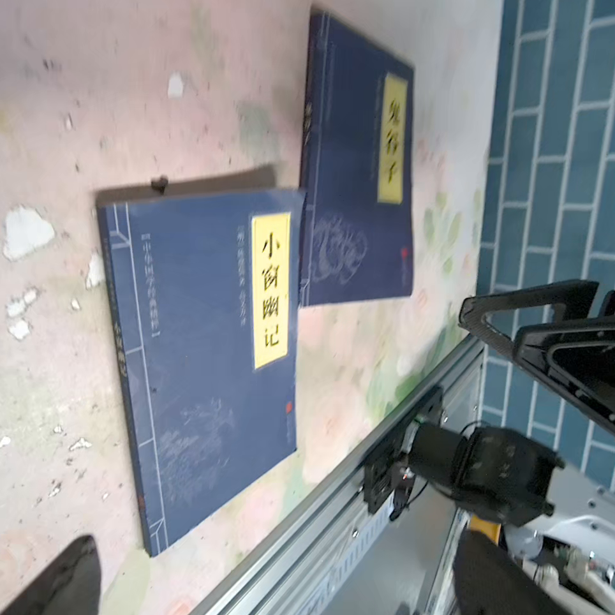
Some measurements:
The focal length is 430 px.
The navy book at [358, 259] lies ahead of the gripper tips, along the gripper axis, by 0.262m.
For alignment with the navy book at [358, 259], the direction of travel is right.
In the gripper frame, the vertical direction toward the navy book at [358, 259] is down.
